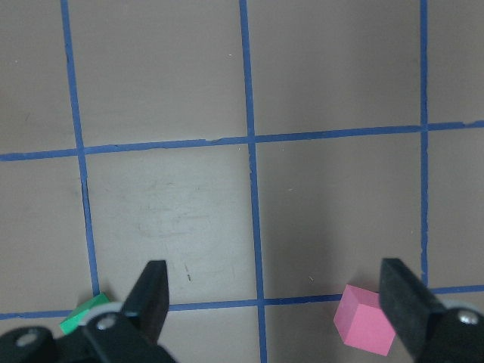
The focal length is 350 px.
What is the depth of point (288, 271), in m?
0.511
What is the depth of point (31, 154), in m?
0.492
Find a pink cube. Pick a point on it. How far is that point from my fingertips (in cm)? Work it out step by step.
Where the fingertips would meet: pixel (273, 266), depth ≈ 15.9 cm
Pink cube: pixel (365, 331), depth ≈ 45.5 cm
Forward = object depth - fingertip depth = 45.5 - 15.9 = 29.6 cm
Right of the fingertips ≈ 14.0 cm
Down from the fingertips ≈ 15.6 cm
Total distance = √(forward² + right² + down²) = √(29.6² + 14.0² + 15.6²) = 36.3 cm
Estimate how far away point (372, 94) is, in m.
0.483
